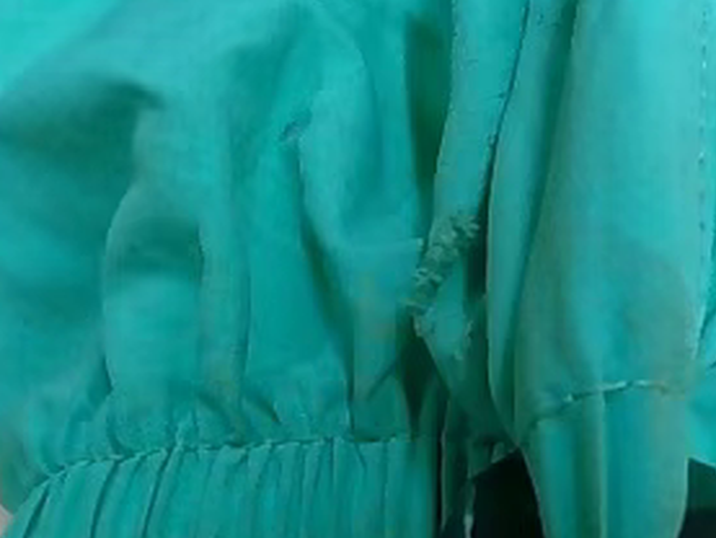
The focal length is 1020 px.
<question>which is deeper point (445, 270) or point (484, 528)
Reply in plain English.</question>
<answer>The more distant is point (445, 270).</answer>
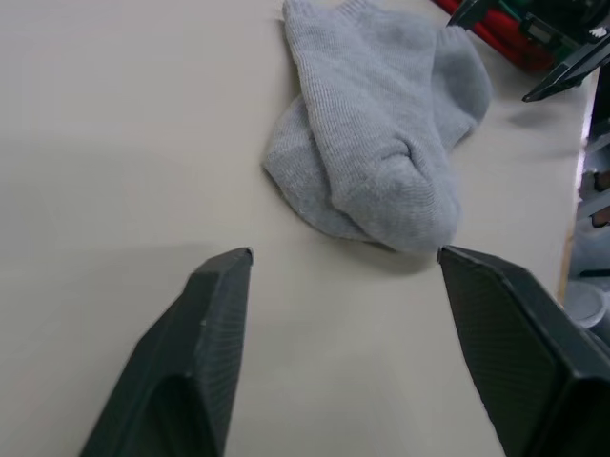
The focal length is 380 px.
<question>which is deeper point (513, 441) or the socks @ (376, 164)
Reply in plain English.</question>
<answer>The more distant is the socks @ (376, 164).</answer>
